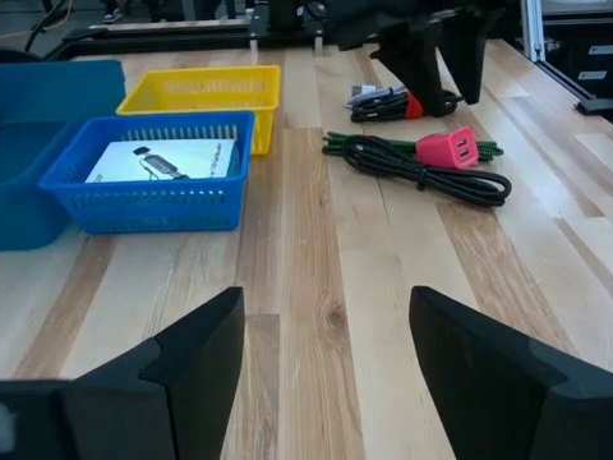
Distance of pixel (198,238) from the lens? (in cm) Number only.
33.5
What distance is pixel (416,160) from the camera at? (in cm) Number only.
38.6
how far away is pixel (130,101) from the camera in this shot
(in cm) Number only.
43.1
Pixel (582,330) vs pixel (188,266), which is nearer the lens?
pixel (582,330)
